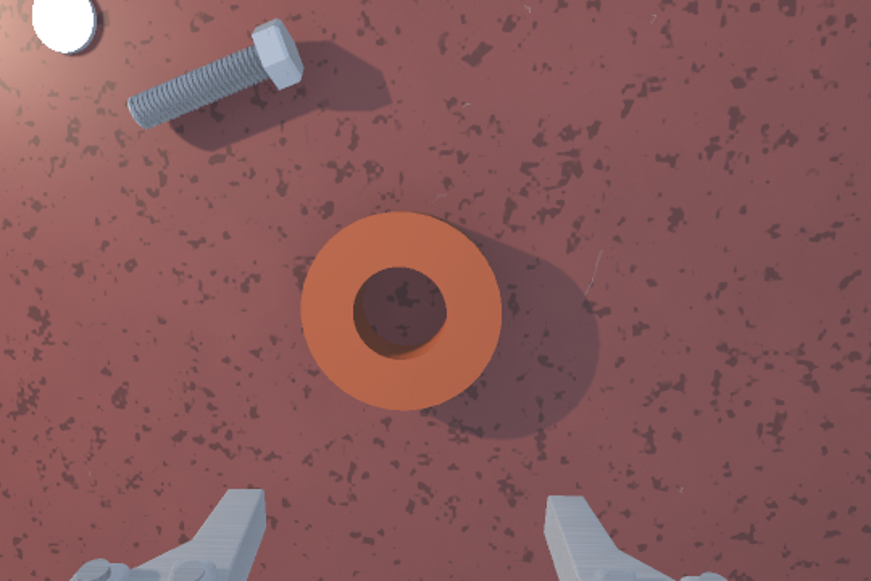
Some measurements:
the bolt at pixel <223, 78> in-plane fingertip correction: 0.062 meters to the left; 0.090 meters up.
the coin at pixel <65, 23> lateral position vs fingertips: 0.124 meters to the left.
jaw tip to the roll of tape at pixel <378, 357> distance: 0.081 meters.
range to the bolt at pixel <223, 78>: 0.185 meters.
